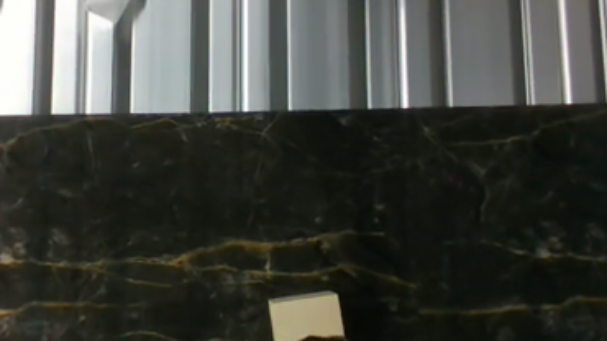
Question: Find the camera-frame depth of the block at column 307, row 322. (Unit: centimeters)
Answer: 33.7cm

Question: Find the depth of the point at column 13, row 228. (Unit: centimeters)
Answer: 35.2cm

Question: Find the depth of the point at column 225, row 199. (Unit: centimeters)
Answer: 36.3cm

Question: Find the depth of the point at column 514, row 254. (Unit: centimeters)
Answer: 37.2cm

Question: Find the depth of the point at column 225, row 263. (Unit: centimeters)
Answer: 36.0cm

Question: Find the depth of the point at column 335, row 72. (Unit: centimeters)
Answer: 37.6cm

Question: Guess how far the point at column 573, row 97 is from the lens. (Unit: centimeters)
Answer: 38.5cm

